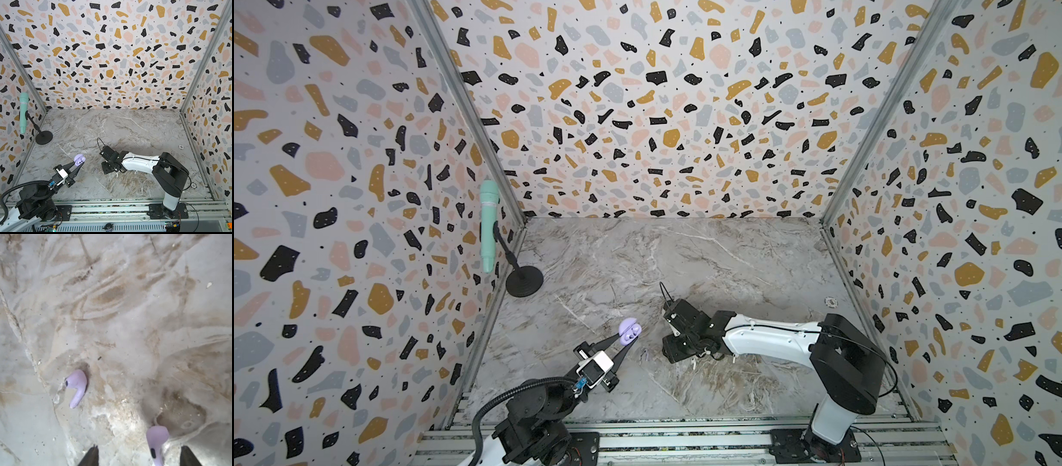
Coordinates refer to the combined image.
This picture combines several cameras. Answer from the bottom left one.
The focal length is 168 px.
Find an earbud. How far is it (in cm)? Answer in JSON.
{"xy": [156, 446], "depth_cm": 12.0}
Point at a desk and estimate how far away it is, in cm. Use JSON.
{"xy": [214, 290], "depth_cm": 11.2}
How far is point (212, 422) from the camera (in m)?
0.12
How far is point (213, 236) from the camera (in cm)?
11.0
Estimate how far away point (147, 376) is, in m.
0.13
